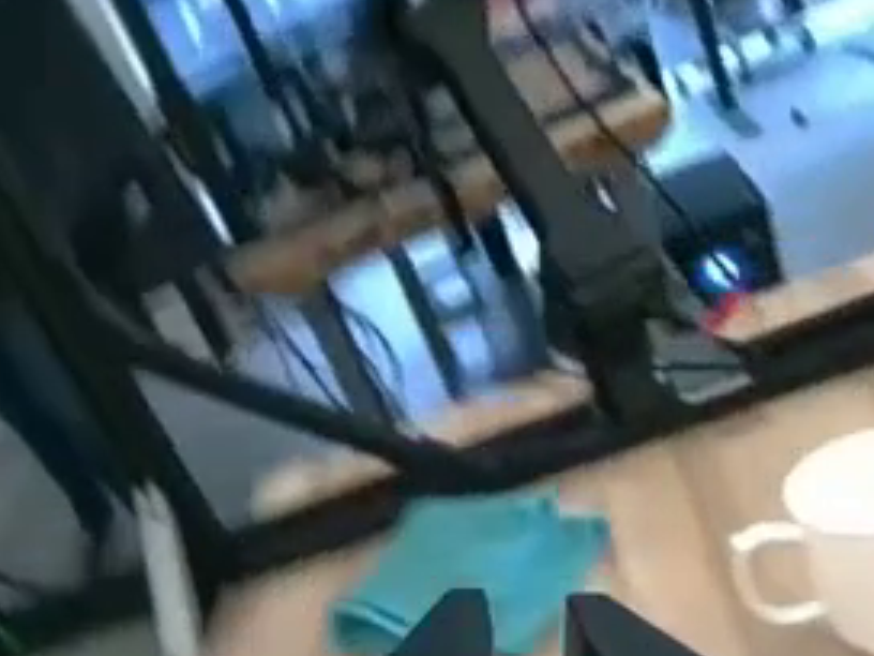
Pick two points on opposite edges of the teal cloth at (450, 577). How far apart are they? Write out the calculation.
Physical size ≈ 15.6 cm
Opposite edges: (367, 577), (586, 577)
Size in pixels = 586 - 367 = 219 px
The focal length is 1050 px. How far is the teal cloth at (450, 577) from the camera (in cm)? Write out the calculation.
Depth = focal length · physical size / size in pixels = 1050 · 15.6 / 219 = 74.8 cm
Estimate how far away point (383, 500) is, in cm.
84.7
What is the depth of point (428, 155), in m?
1.776
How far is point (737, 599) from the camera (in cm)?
60.8
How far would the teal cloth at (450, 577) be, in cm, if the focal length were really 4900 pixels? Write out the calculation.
Depth = focal length · physical size / size in pixels = 4900 · 15.6 / 219 = 349.0 cm
